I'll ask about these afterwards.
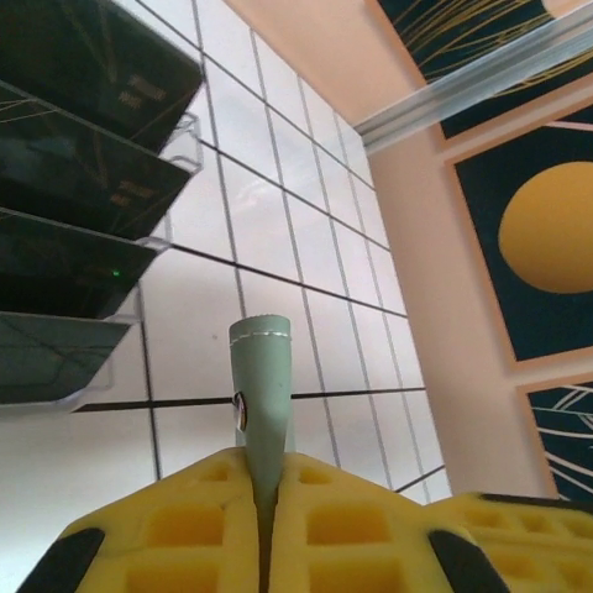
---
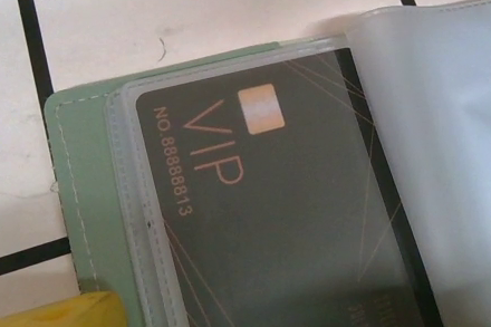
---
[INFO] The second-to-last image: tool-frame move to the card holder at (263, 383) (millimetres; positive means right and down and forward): (1, -21, 2)
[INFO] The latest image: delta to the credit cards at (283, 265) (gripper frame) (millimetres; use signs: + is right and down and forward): (-6, -7, 8)
